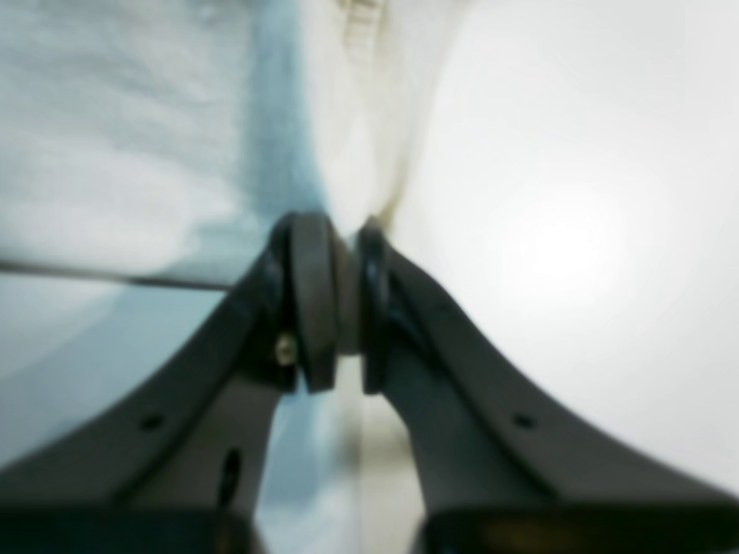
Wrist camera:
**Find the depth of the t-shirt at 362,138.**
11.4cm

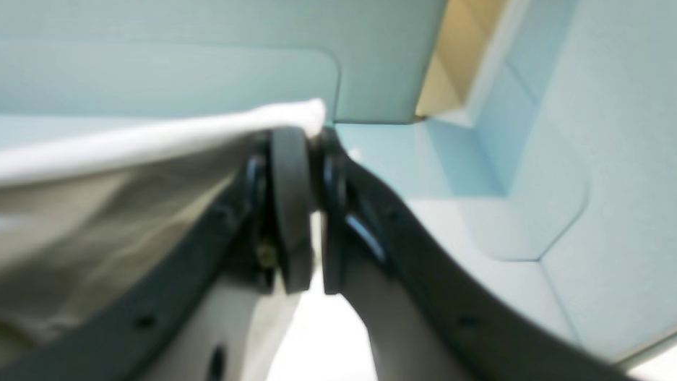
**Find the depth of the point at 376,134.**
49.8cm

